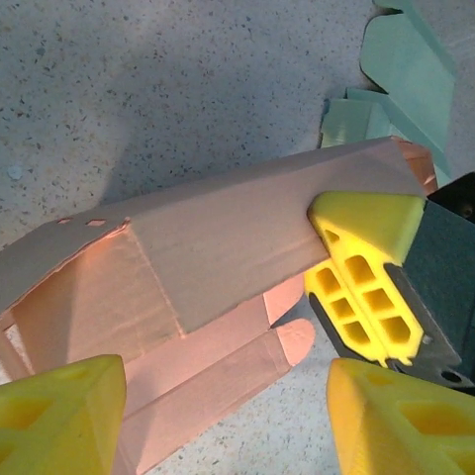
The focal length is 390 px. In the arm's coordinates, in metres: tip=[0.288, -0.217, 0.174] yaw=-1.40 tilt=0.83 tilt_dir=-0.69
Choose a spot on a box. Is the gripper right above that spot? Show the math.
Box: pixel (201, 247)
Spot straight below the gripper: (48, 303)
Offset right in the image ≈ 0.009 m
Offset up in the image ≈ 0.031 m
Image right, in the arm's axes = (cos(yaw), sin(yaw)) = (cos(-1.40), sin(-1.40)) = (0.170, -0.985)
Image up, in the arm's axes = (-sin(yaw), cos(yaw)) = (0.985, 0.170)
Move = offset right · image right + offset up · image up = 0.009 · (0.170, -0.985) + 0.031 · (0.985, 0.170) = (0.032, -0.004) m
Goal = tip + move = (0.288, -0.217) + (0.032, -0.004) = (0.320, -0.221) m
Length of the move = √(0.032² + (-0.004)²) = 0.032 m
Lined up (within 0.02 m)? 0.032 ≥ 0.02, so no
